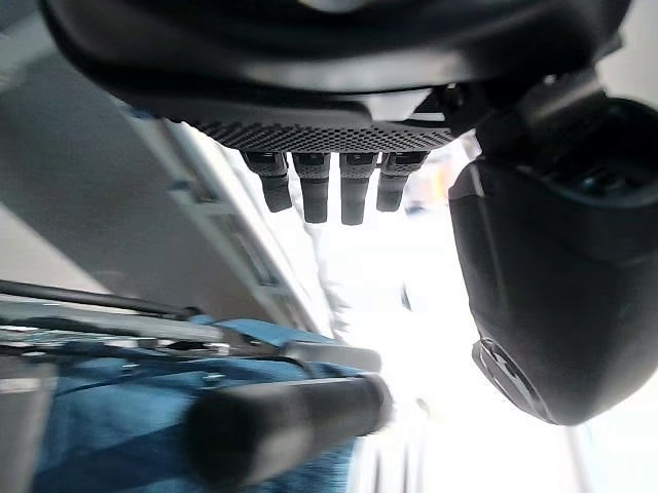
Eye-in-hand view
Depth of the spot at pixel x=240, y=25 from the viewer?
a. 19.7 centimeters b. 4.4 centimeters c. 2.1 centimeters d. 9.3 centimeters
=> b
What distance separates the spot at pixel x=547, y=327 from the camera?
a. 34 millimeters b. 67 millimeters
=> b
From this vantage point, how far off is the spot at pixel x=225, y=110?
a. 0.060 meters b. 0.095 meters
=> a
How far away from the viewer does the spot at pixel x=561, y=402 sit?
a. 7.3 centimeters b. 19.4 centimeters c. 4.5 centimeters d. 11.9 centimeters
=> a
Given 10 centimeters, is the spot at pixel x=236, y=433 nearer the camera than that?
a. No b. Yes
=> b
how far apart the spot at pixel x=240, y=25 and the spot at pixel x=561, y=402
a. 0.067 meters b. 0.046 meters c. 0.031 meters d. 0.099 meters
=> d
